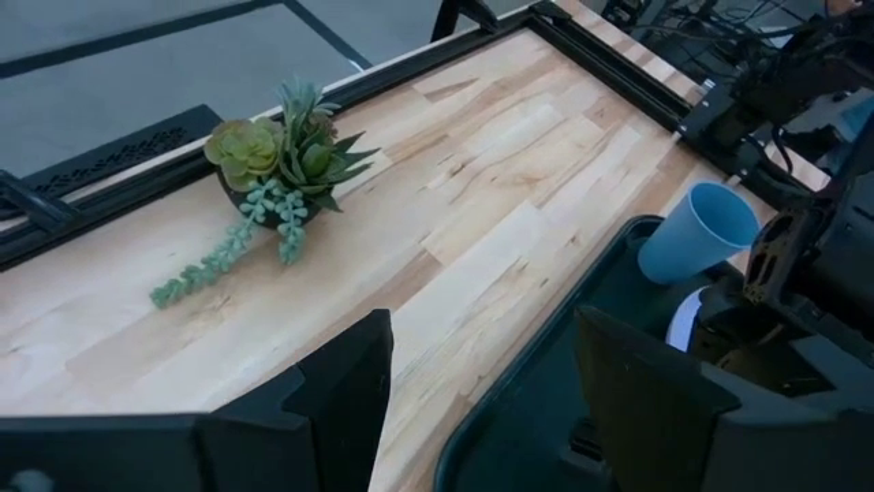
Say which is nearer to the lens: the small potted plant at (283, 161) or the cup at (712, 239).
That's the small potted plant.
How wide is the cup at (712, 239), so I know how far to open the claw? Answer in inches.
I'd estimate 2.6 in.
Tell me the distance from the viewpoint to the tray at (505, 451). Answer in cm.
That's 36.7 cm.
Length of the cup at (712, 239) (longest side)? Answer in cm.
Around 11.9 cm long.
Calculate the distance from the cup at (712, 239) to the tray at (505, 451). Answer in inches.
It comes to 11.0 in.
